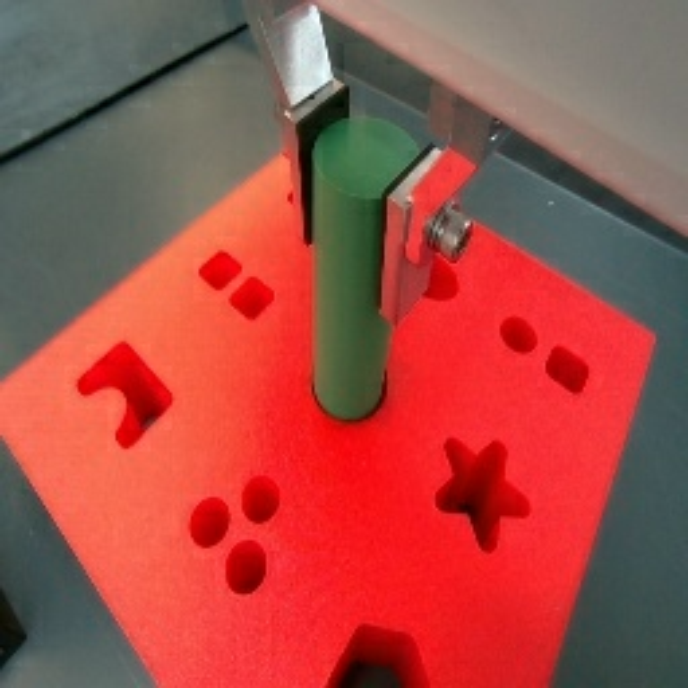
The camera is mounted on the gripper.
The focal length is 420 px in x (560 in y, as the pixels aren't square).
[INFO] lens-to-surface at (632, 165) distance: 0.06 meters
[INFO] camera range to the surface at (477, 407): 0.19 meters
[INFO] distance camera to the surface at (65, 425): 0.18 meters
[INFO] camera depth of the surface at (84, 272): 0.30 meters
[INFO] the surface at (442, 55) camera depth: 0.08 meters
